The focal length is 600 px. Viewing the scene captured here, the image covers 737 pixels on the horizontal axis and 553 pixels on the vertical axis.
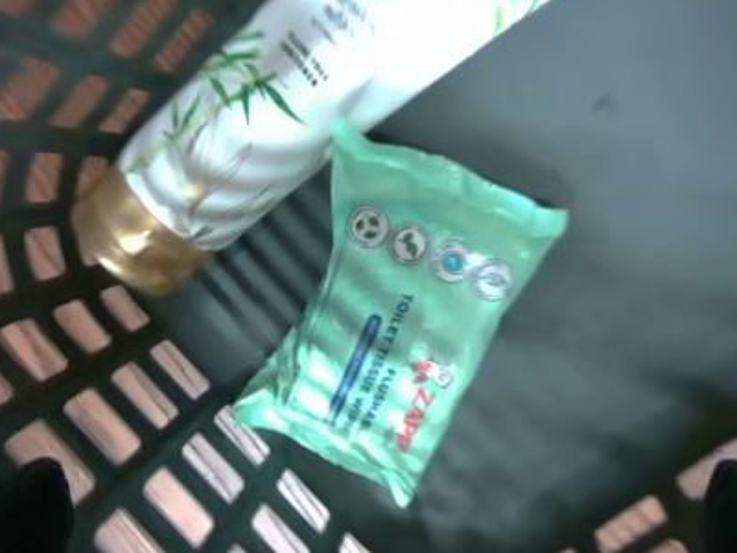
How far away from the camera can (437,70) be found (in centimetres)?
19.7

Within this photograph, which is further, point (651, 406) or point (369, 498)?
point (369, 498)

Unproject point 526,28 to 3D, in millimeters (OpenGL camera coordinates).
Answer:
(55, 86, -207)

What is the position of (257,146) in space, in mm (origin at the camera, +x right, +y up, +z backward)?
(-35, 41, -191)

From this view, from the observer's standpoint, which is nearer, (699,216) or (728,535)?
(728,535)

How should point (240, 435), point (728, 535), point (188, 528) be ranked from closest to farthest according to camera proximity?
point (728, 535)
point (188, 528)
point (240, 435)

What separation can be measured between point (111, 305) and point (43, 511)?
0.150 meters

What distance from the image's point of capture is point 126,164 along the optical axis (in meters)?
0.203

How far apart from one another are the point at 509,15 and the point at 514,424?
0.151 m

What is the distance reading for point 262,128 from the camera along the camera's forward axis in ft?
0.622

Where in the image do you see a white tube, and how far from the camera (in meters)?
[301, 76], 0.186 meters

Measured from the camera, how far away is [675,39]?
0.655 ft

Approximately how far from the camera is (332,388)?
216 millimetres

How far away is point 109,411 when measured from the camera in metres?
0.195

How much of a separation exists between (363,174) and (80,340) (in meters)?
0.112

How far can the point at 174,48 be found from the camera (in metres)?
0.206

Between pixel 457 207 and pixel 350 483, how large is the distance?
126mm

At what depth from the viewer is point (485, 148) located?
0.718 feet
